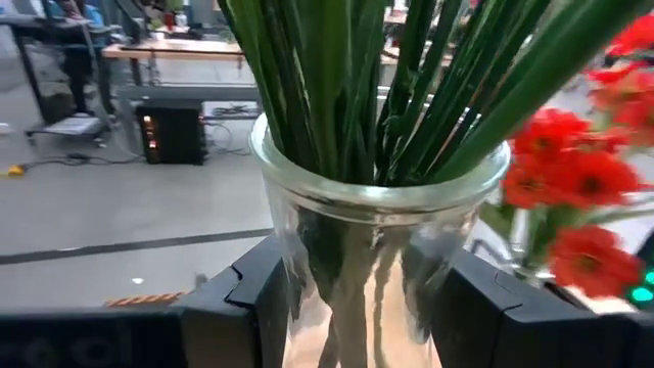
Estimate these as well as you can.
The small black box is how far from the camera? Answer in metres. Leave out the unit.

2.66

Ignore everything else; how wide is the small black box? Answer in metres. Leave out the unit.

0.51

